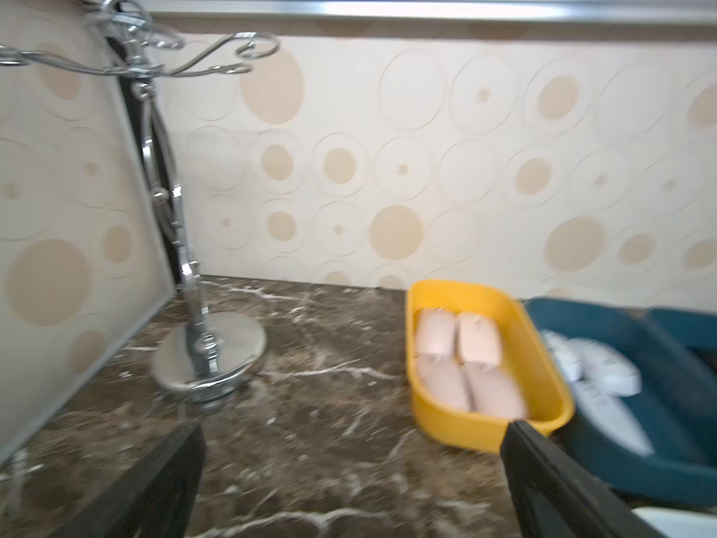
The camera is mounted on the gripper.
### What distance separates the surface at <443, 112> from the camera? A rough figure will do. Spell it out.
Forty-nine centimetres.

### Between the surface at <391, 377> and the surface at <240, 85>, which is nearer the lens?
The surface at <391, 377>.

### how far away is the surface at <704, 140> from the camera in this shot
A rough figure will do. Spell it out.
Forty-eight centimetres.

